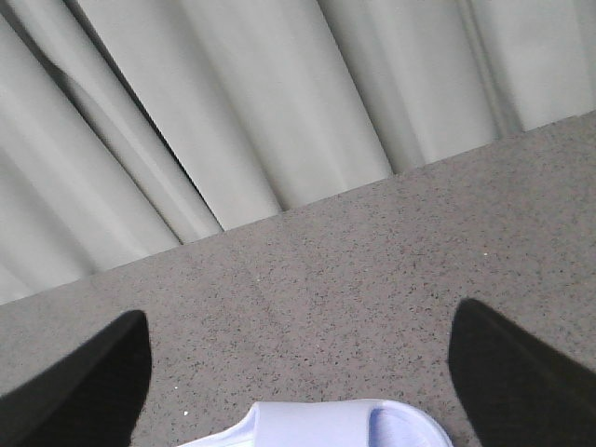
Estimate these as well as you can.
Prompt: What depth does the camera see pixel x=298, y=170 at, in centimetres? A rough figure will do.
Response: 65

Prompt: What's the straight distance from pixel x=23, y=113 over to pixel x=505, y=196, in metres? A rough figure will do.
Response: 0.60

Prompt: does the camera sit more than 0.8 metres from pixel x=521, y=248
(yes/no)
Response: no

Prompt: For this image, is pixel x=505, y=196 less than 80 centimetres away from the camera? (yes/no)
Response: yes

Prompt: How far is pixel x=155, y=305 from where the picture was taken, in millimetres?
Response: 592

